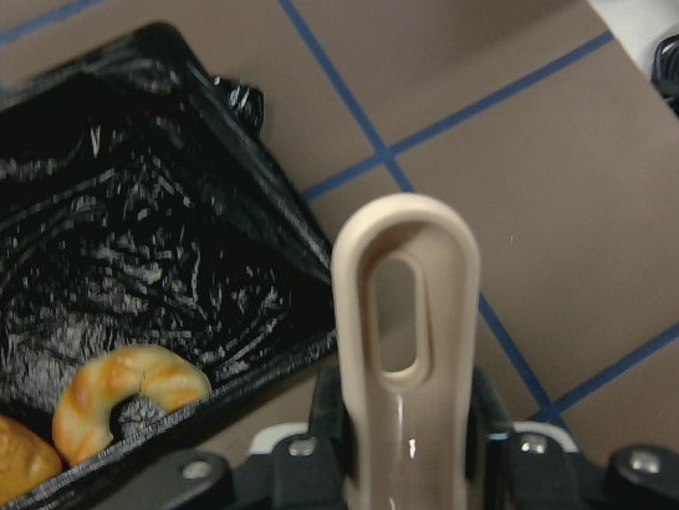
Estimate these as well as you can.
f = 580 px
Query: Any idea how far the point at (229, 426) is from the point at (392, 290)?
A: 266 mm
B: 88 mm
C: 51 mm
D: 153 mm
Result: D
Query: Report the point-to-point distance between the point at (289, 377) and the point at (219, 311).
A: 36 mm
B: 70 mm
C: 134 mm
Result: B
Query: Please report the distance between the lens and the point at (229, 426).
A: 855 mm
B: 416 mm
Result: B
